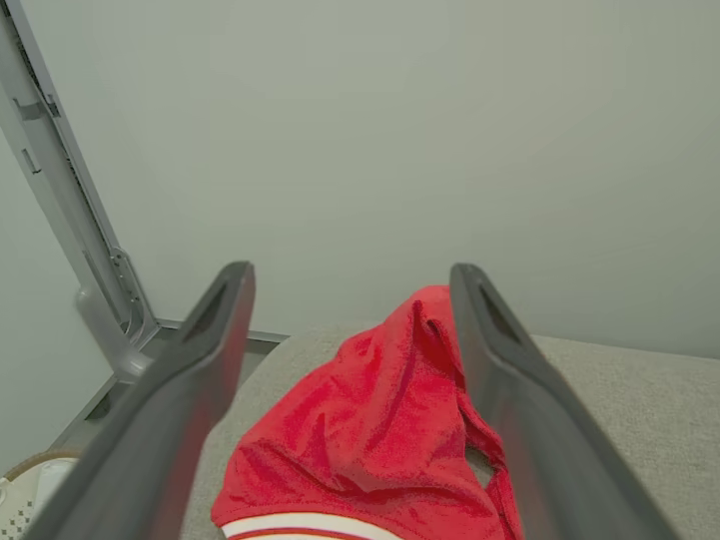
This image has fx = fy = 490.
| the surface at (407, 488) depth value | 10 inches |
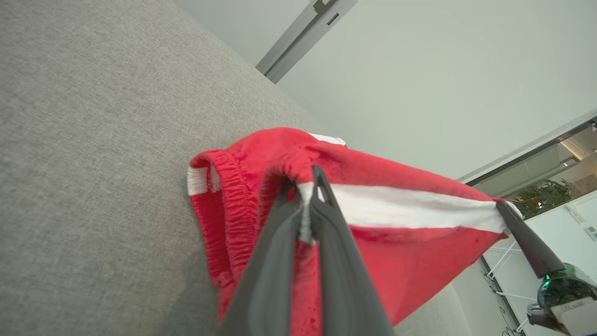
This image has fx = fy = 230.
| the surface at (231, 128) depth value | 9 inches |
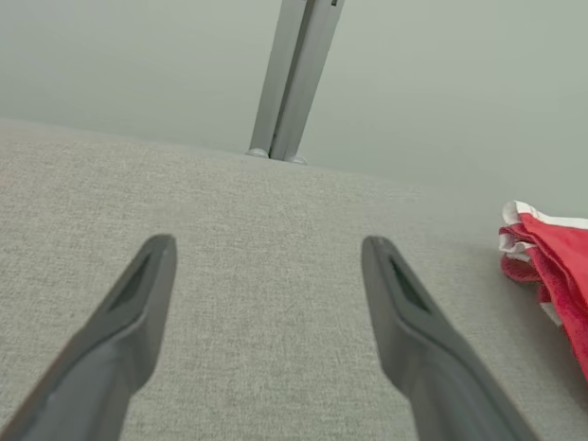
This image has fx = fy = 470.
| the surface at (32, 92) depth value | 24 inches |
